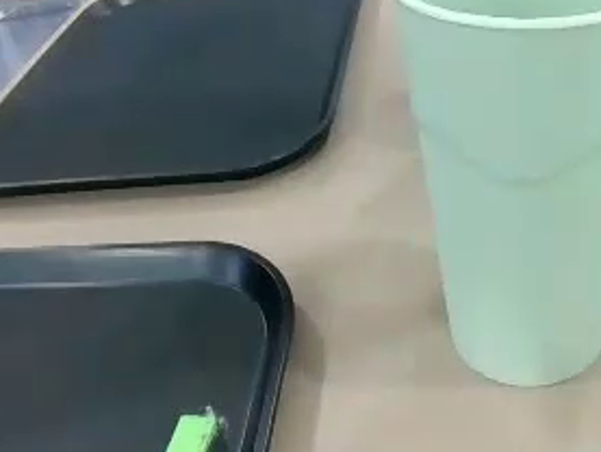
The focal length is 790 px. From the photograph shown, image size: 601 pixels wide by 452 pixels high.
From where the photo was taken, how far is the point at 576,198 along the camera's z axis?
9.37 inches

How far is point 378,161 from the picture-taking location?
449mm

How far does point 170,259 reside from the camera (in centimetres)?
39.0

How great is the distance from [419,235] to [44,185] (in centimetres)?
23.8

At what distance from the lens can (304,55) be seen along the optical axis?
57.3 cm

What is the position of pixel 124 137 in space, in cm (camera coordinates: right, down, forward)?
(-11.9, -5.8, 51.8)

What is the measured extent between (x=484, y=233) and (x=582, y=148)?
0.156 feet

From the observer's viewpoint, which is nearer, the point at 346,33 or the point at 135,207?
the point at 135,207

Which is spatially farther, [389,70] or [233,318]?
[389,70]

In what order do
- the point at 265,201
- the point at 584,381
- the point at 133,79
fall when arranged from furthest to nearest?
the point at 133,79, the point at 265,201, the point at 584,381

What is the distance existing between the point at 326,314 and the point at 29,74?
39.6 cm

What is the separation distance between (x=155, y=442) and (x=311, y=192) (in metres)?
0.177

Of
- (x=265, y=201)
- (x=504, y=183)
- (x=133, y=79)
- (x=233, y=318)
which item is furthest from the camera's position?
(x=133, y=79)

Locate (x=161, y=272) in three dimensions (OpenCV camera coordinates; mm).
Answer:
(-70, 23, 392)

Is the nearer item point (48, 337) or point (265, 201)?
point (48, 337)

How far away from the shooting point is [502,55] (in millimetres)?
206

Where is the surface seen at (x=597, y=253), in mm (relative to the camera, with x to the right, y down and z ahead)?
(102, 10, 259)

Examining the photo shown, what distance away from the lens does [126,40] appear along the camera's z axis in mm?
659

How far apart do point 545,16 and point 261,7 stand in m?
0.423

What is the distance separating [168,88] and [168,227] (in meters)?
0.171

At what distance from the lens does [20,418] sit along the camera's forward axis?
0.334 meters

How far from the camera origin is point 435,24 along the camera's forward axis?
0.213 metres

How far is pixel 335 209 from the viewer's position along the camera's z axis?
0.420m
